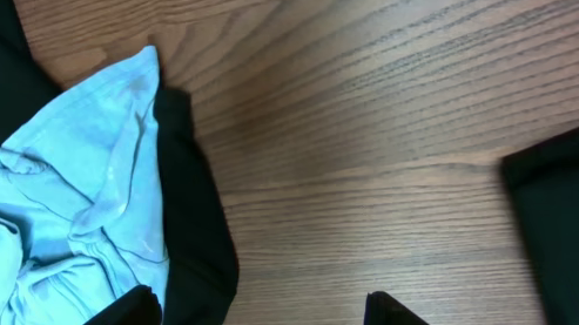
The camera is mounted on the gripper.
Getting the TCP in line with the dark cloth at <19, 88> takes 18 centimeters left and 0 centimeters up.
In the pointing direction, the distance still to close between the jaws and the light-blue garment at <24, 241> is 19 centimeters.
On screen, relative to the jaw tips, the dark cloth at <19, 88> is higher.
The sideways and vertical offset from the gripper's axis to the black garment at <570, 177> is 20 centimeters right and 4 centimeters down.
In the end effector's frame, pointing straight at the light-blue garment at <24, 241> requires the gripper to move down.
